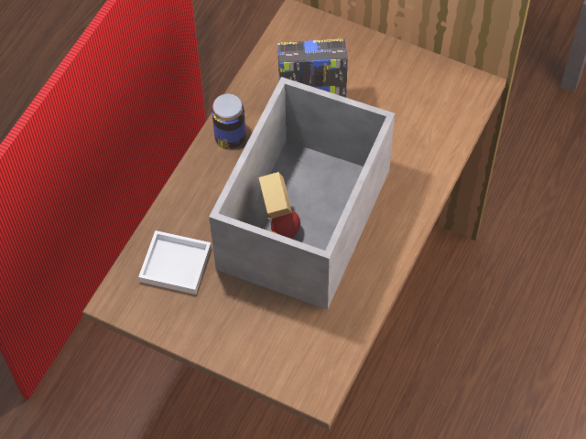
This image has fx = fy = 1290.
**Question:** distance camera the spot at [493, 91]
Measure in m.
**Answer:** I'd say 3.03 meters.

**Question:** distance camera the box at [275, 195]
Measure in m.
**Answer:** I'd say 2.73 meters.

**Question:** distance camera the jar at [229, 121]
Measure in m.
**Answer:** I'd say 2.86 meters.

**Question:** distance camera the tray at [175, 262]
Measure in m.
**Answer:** I'd say 2.80 meters.

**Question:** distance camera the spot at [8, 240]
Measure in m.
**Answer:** I'd say 2.96 meters.

